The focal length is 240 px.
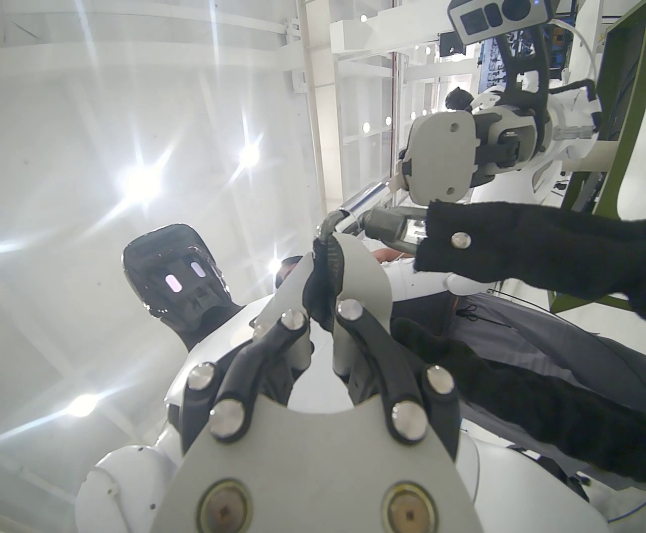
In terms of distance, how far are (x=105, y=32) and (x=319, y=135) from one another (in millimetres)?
3492

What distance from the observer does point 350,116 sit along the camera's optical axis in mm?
5200

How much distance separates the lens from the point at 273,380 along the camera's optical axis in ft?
0.24

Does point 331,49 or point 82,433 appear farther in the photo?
point 331,49

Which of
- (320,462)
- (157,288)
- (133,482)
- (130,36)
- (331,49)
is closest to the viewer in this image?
(320,462)

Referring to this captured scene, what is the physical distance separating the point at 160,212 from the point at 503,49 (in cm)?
407.9

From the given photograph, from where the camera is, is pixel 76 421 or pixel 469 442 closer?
pixel 469 442

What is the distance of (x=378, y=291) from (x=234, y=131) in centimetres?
454.8

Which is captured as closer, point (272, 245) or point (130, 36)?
point (130, 36)

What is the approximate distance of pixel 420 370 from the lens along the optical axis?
72 mm

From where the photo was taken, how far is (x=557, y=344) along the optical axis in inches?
26.98

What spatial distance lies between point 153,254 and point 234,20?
16.426 ft

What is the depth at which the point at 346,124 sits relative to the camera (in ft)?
17.01

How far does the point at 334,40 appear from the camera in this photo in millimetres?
4081

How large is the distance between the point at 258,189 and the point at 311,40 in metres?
2.95

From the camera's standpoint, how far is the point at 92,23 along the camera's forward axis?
2.51 metres

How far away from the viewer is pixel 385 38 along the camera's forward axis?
14.019 feet

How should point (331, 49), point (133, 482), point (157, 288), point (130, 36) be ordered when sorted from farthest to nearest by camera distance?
point (331, 49), point (130, 36), point (157, 288), point (133, 482)

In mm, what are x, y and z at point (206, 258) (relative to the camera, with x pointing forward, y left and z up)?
(522, 251, -2)

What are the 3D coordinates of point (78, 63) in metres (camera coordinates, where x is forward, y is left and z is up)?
(2.531, 2.922, 2.335)

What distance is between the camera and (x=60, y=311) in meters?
2.79

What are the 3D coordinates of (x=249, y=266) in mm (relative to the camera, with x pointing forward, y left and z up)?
(4411, 1320, -168)

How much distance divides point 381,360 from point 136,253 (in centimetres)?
51.9
